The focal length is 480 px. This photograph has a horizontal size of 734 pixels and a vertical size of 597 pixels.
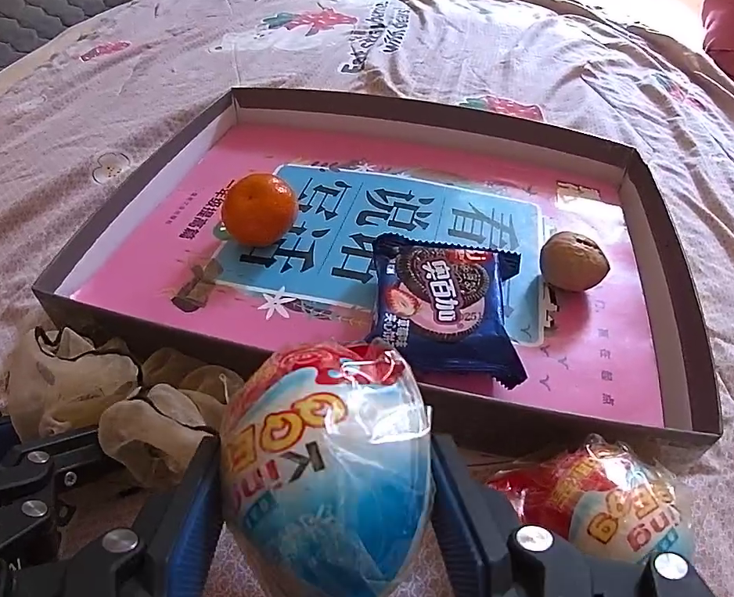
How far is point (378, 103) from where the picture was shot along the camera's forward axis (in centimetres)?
31.9

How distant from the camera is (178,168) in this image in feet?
0.943

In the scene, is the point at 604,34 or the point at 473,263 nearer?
the point at 473,263

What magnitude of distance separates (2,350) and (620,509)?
273 millimetres

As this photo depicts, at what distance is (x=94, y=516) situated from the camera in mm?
142

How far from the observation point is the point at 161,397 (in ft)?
0.449

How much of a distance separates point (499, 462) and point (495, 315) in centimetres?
5.5

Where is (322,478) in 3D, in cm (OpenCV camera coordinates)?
(-0.8, 3.2, 8.2)

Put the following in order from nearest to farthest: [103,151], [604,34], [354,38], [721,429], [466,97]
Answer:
[721,429]
[103,151]
[466,97]
[354,38]
[604,34]

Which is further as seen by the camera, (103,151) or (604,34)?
(604,34)

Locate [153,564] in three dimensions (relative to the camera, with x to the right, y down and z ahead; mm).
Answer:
(-34, 43, 64)

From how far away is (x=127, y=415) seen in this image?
12.6 centimetres

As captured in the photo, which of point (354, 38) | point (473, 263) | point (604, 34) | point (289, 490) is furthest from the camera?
point (604, 34)

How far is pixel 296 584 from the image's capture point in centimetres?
8.0

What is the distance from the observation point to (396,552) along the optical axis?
84 mm

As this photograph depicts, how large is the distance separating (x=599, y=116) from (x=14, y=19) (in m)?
0.892

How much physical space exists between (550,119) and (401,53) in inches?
6.74

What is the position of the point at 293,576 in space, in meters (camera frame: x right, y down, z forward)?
(-0.013, 0.053, 0.080)

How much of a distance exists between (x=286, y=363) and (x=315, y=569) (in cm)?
4.4

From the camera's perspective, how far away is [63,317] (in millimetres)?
189

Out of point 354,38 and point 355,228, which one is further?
point 354,38

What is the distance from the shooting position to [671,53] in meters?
0.517

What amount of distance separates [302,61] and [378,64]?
0.245 feet
